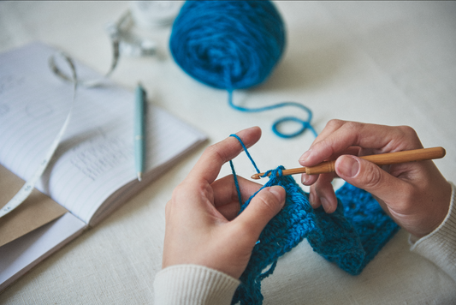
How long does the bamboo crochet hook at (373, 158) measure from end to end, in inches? Roughly 5.5 inches at its longest.
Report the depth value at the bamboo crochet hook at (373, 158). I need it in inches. It's roughly 11.7 inches from the lens.
